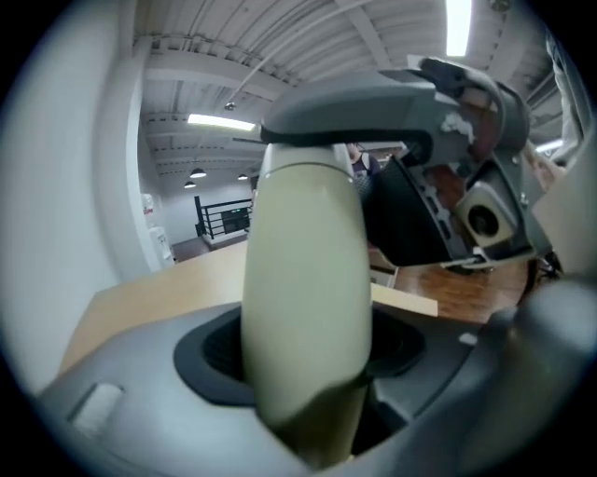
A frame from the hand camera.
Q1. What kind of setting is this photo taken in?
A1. A large indoor room

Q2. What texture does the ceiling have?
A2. Ridged, with parallel lines

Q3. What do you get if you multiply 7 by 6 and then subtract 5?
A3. You get 37, because 7 times 6 is 42 and 42 minus 5 is 37.

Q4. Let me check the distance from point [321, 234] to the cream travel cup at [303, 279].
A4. From point [321, 234] to the cream travel cup at [303, 279] it is 2.1 cm.

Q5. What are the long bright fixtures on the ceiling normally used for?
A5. Lighting the room

